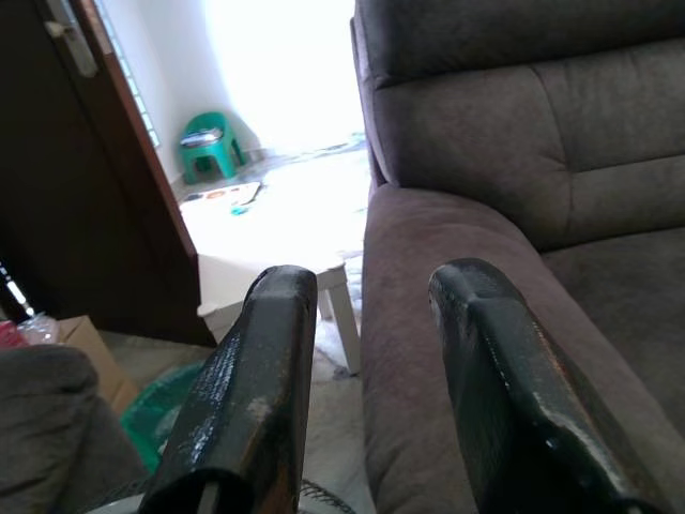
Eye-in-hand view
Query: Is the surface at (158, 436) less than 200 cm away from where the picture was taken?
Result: Yes.
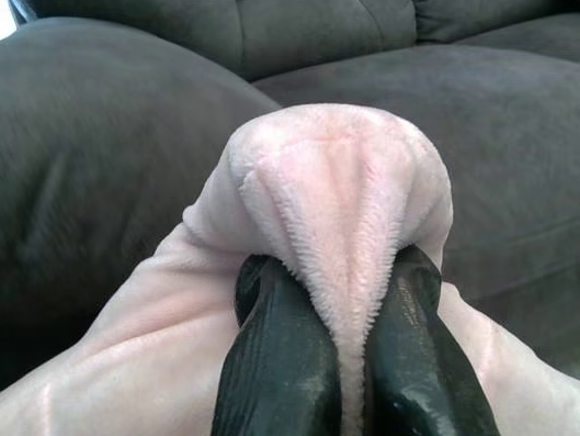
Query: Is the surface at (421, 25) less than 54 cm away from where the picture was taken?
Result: No.
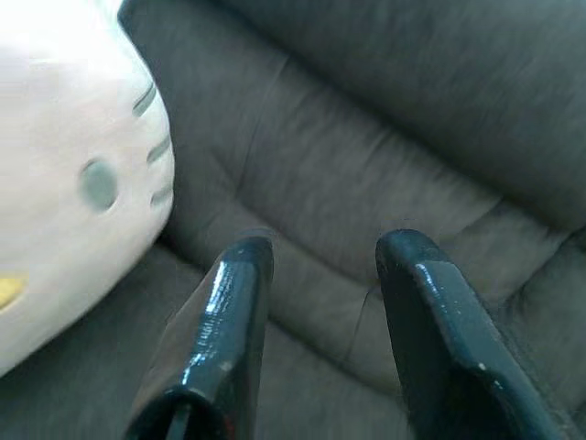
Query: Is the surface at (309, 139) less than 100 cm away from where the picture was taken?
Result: Yes.
